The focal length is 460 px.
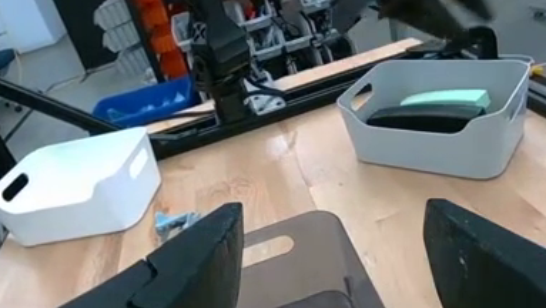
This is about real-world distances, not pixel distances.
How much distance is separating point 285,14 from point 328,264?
2.146 metres

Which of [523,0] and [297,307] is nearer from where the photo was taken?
[297,307]

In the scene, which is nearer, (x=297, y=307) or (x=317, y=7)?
(x=297, y=307)

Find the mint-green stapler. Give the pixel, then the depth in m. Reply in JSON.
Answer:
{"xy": [444, 97], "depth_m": 0.551}

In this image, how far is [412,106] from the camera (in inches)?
22.18

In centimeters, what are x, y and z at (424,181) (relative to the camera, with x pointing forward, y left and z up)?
(51.4, -17.1, -3.1)

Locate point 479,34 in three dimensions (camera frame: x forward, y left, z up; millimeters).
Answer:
(729, -336, 193)

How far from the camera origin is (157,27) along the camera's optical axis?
2.634 meters

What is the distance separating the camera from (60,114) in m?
0.694

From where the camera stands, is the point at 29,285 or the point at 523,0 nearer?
the point at 29,285

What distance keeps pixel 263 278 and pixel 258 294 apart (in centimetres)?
1.6

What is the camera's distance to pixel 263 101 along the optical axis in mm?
781

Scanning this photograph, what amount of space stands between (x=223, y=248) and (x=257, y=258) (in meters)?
0.321

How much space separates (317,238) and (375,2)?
0.198m

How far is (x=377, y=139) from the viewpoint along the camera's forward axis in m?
0.542

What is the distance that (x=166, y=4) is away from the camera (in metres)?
2.569

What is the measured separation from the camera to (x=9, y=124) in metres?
3.658

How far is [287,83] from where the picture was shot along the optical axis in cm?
86.5
